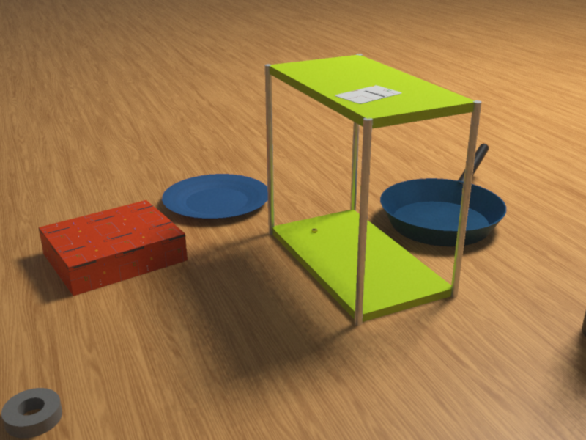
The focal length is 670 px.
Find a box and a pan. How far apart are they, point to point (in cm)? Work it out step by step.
Box: pixel (112, 246), depth ≈ 112.8 cm
Pan: pixel (442, 208), depth ≈ 137.3 cm
Difference in the image plane ≈ 61.0 cm
Depth difference = 137.3 − 112.8 = 24.5 cm
Total distance = √(difference in the image plane² + depth difference²) = √(61.0² + 24.5²) = 65.7 cm
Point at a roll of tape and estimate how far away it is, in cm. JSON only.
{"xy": [34, 421], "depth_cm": 81.0}
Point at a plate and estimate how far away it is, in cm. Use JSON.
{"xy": [215, 196], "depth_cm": 143.1}
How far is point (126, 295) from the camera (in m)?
1.092
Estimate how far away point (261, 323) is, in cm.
102.2
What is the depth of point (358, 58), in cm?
118.6
